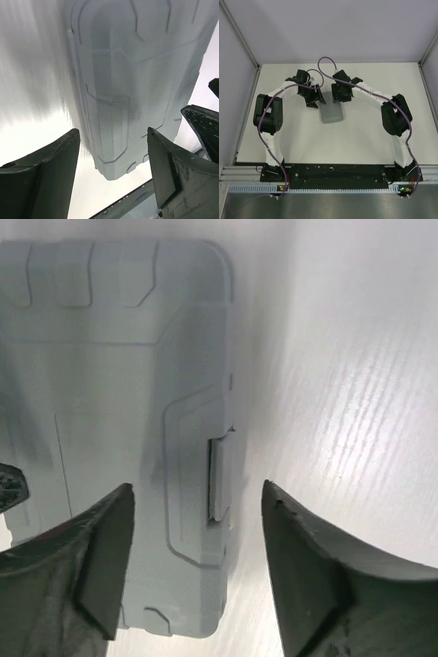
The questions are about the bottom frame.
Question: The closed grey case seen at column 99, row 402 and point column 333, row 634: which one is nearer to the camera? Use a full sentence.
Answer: Of the closed grey case seen at column 99, row 402 and point column 333, row 634, the camera is closer to point column 333, row 634.

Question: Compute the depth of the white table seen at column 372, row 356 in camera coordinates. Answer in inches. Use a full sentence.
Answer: The white table seen at column 372, row 356 is at a depth of 6.8 inches.

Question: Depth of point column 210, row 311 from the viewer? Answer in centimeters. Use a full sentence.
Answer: The z-distance from the camera to point column 210, row 311 is 13.4 centimeters.

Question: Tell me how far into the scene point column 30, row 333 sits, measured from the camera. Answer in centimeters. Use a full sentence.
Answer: The distance from the camera to point column 30, row 333 is 14.5 centimeters.

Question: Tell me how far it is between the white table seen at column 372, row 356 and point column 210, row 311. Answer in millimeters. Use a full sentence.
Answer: Going straight from the white table seen at column 372, row 356 to point column 210, row 311 covers 87 millimeters.

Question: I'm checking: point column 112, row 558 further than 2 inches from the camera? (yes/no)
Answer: Yes

